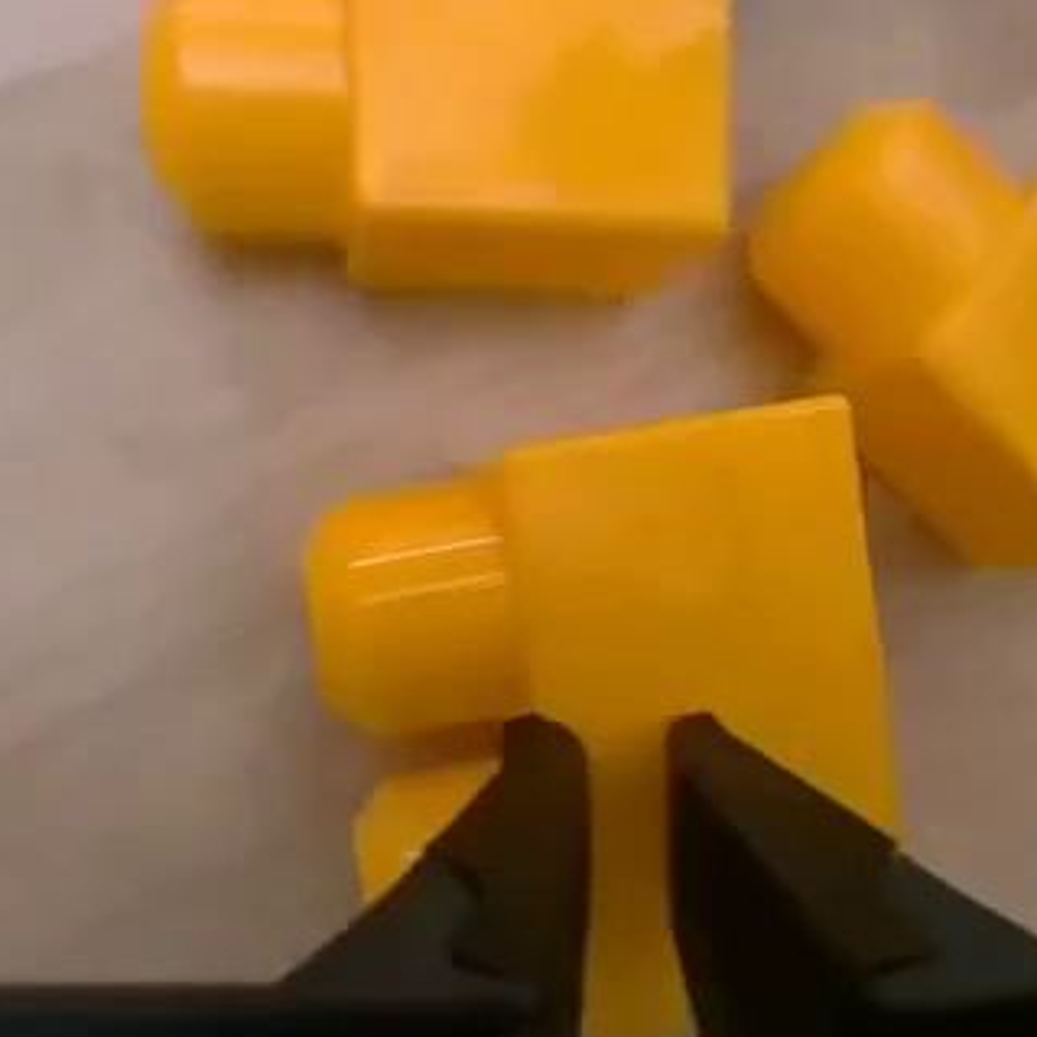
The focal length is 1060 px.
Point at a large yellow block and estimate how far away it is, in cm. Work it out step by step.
Pixel: (645, 593)
Edges: (567, 439), (663, 1036)
Apparent size = sqrt((663 - 567)^2 + (1036 - 439)^2) = 605 px
Actual size ≈ 5.8 cm
Distance from the camera = focal length * actual size / apparent size = 1060 * 5.8 / 605 = 10.2 cm
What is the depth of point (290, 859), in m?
0.13
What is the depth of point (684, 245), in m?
0.10
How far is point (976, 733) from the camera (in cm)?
14.1
